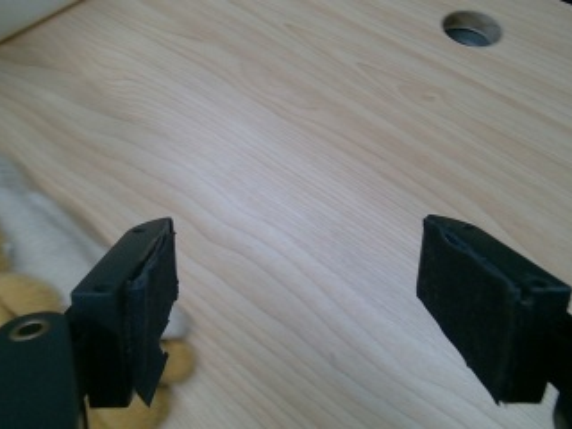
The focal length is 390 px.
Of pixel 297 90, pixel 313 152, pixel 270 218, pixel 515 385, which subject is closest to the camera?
pixel 515 385

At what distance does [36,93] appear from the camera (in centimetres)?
28.8

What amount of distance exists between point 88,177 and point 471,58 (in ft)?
1.008

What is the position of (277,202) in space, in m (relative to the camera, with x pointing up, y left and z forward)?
(0.007, 0.005, 0.247)

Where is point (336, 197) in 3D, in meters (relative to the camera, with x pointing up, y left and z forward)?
(0.011, -0.032, 0.250)

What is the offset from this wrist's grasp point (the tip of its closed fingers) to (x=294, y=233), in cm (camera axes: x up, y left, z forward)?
(-0.5, -0.2, 12.4)

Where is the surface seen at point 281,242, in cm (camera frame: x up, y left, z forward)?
(-1.7, 0.3, 23.3)

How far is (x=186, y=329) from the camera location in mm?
204

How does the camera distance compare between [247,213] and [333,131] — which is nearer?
[247,213]

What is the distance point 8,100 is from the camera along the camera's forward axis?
283mm

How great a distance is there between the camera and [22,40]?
31.9 centimetres

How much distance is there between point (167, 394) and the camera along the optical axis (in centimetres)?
18.9

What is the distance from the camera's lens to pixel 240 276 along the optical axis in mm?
221

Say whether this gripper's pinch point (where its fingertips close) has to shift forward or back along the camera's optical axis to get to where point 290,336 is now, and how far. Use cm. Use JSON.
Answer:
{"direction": "forward", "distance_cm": 9.3}

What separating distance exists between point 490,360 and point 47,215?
21.1cm

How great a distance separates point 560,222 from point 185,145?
0.245 metres

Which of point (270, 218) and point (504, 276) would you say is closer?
point (504, 276)

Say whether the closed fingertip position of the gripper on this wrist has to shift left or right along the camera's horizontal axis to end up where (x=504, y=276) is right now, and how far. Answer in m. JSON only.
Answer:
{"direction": "right", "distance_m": 0.037}

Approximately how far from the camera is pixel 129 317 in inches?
2.71

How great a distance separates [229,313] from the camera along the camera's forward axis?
210 mm

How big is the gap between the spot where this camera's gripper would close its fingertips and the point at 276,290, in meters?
0.111

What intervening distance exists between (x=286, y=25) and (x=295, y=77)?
66 millimetres

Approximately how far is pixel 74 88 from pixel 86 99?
17 mm

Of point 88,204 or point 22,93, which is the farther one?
point 22,93

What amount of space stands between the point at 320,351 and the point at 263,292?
0.043 m

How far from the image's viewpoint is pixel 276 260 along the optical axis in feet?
0.745

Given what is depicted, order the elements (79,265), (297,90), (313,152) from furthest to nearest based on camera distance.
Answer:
(297,90) → (313,152) → (79,265)
